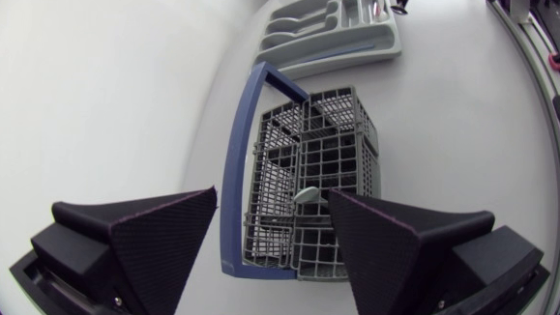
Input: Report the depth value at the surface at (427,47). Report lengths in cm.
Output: about 30.1 centimeters
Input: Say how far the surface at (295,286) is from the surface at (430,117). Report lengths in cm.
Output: about 34.8 centimeters
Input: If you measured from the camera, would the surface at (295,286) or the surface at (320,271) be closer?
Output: the surface at (320,271)
